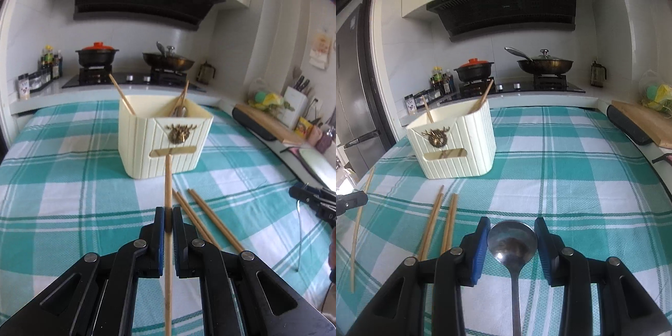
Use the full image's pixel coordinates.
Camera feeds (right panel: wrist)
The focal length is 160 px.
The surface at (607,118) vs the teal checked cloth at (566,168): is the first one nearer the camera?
no

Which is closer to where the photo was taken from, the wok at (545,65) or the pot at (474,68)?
the wok

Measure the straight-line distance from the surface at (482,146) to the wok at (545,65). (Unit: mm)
approximately 659 mm

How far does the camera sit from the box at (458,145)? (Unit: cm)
approximately 27.1 cm

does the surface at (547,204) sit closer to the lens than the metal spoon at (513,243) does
no

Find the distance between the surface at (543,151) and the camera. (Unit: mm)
approximately 354 mm

